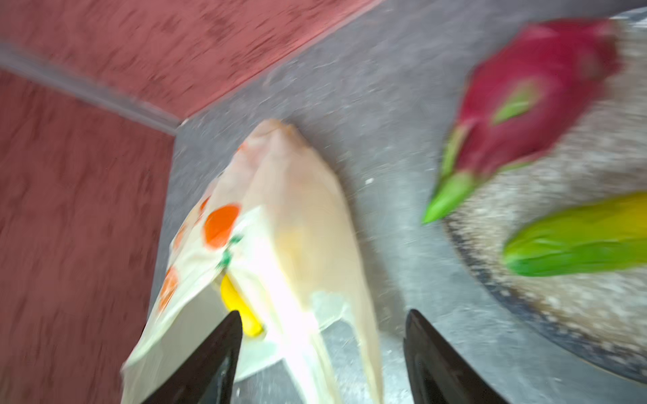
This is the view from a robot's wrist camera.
the dragon fruit at (533, 87) left/right from fingers: 0.152 m right
the dragon fruit at (533, 87) z distance from camera: 0.162 m
Image-frame vertical shift to point the gripper at the dragon fruit at (533, 87): up
